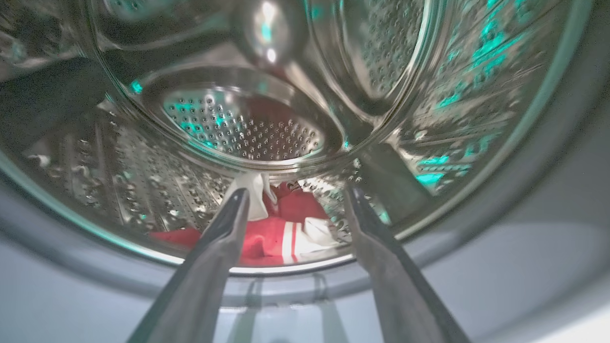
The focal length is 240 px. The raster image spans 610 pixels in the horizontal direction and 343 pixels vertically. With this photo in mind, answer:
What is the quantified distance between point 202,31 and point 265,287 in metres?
0.354

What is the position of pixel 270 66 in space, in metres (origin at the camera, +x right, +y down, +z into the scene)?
(-0.055, -0.169, 0.388)

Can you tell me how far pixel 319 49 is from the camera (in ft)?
1.199

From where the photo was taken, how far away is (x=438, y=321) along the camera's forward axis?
0.055m

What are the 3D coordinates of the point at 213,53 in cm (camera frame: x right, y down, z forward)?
(-14.1, -18.4, 37.0)

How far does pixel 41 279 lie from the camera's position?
4.87 inches

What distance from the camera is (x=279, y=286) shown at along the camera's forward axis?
0.605 ft

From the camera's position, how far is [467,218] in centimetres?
14.1

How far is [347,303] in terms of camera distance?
162 mm

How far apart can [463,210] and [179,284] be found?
15.1 centimetres

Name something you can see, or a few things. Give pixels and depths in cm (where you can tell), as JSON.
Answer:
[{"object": "grey gasket", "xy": [532, 241], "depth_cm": 10.9}, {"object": "steel drum", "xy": [246, 128]}]

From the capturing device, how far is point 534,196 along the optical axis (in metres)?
0.114

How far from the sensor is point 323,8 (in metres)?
0.326

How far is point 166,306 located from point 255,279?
14.1cm

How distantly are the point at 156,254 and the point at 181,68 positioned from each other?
30.9cm

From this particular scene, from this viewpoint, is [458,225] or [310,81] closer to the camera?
[458,225]

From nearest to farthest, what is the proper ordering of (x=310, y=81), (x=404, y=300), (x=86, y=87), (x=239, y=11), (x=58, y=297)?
(x=404, y=300)
(x=58, y=297)
(x=86, y=87)
(x=239, y=11)
(x=310, y=81)
